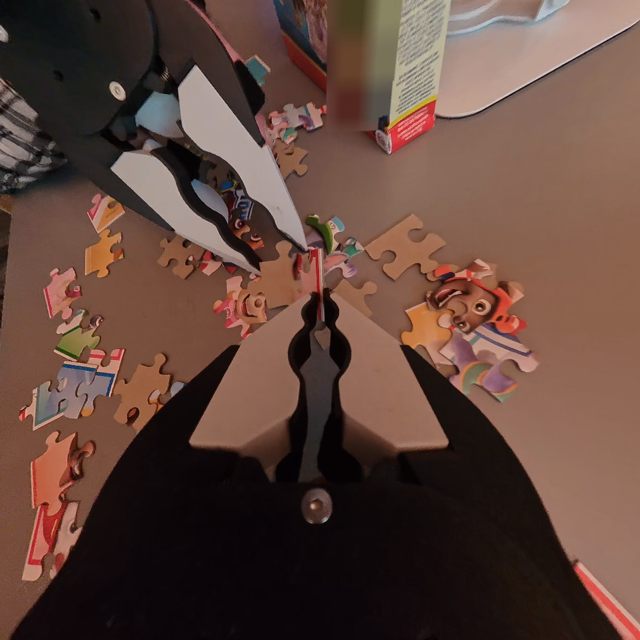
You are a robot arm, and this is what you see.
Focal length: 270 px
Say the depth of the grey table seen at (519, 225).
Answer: 166 millimetres
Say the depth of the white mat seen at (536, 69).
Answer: 196 millimetres
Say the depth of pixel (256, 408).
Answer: 72 millimetres
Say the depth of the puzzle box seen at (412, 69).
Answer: 162 millimetres
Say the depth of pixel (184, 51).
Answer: 118 millimetres
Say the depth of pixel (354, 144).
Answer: 220 millimetres
